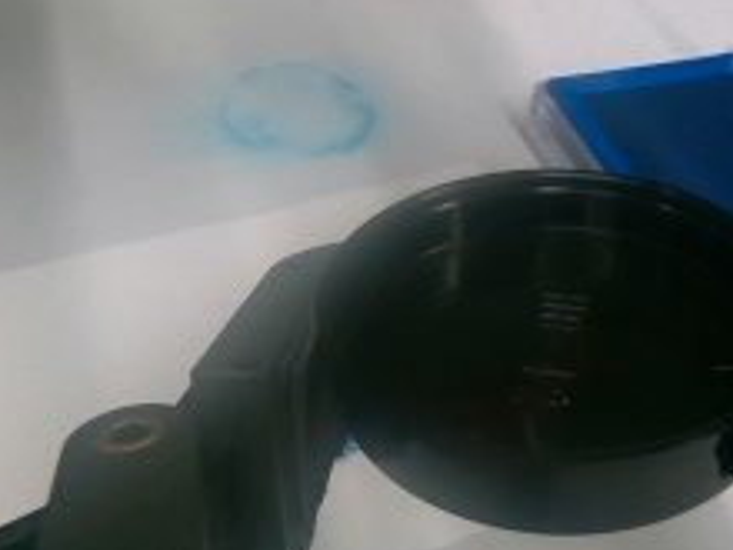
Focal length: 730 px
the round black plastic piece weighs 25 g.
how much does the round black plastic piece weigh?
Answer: it weighs 25 g.
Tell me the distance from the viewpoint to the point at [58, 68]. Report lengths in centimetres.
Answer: 24.6 centimeters from the camera.
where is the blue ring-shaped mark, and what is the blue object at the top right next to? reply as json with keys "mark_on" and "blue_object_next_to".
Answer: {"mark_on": "white surface", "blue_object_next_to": "round black plastic piece"}
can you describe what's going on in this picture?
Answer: a round, shallow black plastic piece with a black arm-like part attached fills much of the foreground. behind it there's a white surface with a faint blue ring mark on it, and a blue object with a clear edge sits at the upper right. the whole shot is a bit blurry.
